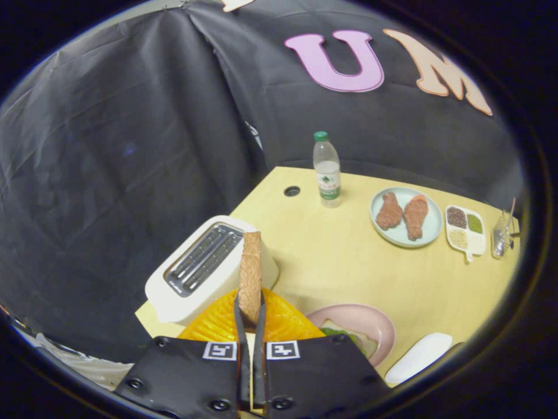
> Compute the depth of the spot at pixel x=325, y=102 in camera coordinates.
~53.9 centimeters.
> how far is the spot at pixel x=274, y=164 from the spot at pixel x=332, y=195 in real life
~42.9 centimeters.
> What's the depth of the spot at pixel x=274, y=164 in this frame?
~83.5 centimeters.
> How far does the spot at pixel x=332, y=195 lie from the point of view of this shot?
~48.3 centimeters.
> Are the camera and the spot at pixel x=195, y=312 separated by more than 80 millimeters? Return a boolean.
True
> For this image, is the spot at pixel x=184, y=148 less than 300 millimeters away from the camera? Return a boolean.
False
